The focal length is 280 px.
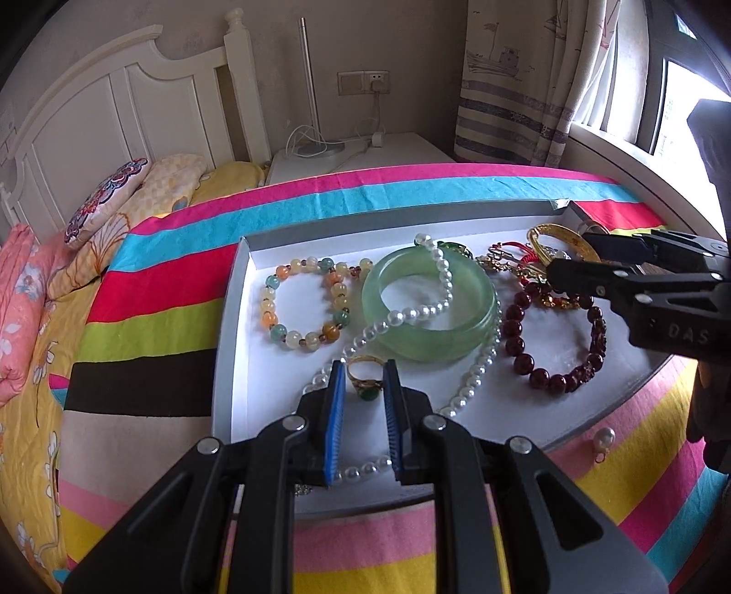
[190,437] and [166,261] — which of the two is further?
[166,261]

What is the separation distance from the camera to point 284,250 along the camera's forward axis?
192 mm

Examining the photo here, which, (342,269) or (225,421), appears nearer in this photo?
(225,421)

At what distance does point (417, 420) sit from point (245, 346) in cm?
10.4

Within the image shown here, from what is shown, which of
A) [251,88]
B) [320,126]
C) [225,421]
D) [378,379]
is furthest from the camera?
[320,126]

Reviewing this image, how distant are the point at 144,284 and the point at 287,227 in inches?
6.26

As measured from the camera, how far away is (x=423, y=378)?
0.14m

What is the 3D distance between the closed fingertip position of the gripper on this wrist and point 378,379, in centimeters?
1.1

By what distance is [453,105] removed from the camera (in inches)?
32.77

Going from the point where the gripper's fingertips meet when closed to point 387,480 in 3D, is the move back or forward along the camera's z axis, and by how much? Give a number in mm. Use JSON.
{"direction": "back", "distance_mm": 26}

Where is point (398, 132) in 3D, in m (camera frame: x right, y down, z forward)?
(0.124, -0.614, 0.891)

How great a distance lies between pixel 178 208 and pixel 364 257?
65.8cm

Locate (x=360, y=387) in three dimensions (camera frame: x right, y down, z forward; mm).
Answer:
(-2, 41, 130)

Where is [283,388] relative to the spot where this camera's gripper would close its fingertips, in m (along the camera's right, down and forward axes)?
(-0.041, 0.010, 0.006)

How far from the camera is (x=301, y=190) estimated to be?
0.29 m

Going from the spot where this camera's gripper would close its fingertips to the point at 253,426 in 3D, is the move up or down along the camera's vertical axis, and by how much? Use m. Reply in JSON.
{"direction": "down", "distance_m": 0.027}

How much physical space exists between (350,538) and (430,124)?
112.5 cm

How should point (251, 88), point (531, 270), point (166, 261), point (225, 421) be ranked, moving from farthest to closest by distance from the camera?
1. point (251, 88)
2. point (166, 261)
3. point (531, 270)
4. point (225, 421)

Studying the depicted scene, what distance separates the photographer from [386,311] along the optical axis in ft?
0.46

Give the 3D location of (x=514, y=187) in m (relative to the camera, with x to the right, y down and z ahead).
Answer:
(0.179, -0.135, 0.283)

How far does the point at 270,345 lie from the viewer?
0.15 m

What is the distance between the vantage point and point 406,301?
170mm

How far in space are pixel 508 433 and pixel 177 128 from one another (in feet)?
3.58

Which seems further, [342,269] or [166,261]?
[166,261]

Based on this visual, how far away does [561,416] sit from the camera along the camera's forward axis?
113 mm

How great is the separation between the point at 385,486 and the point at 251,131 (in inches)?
38.37

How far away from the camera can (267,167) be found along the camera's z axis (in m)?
0.80
